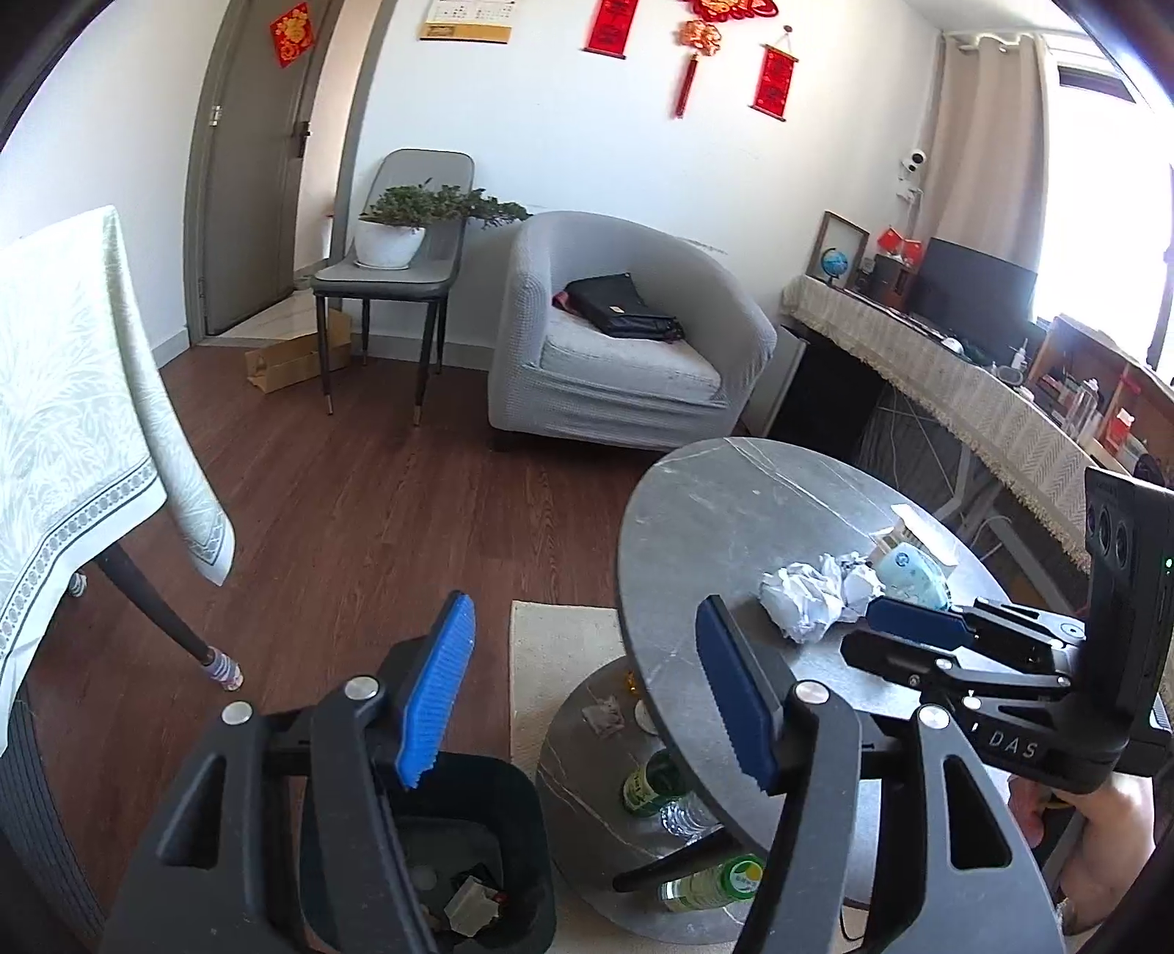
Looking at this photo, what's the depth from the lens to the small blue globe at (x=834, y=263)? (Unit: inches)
around 55.3 inches
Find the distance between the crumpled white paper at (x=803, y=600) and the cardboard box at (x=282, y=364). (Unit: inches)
around 64.8 inches
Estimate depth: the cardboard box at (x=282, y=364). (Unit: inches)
around 50.3 inches
